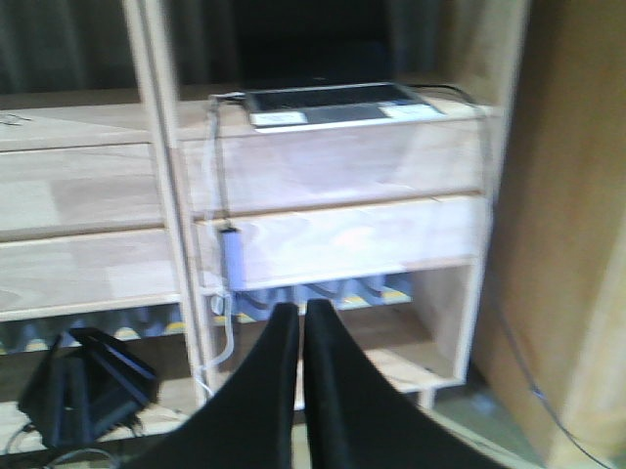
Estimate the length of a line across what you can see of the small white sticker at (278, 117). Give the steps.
Actual size ≈ 8.7 cm
Endpoints: (251, 119), (305, 117)
Size in the image = √((305 - 251)² + (119 - 117)²) = 54 px
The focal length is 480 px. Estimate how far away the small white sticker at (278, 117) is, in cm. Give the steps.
Depth = focal length × actual size / size in the image = 480 × 8.7 / 54 = 77.3 cm
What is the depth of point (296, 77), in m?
0.94
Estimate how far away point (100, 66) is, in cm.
106.3
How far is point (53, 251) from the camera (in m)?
0.83
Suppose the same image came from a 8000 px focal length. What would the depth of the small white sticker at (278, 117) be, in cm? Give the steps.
Depth = focal length × actual size / size in the image = 8000 × 8.7 / 54 = 1288.9 cm
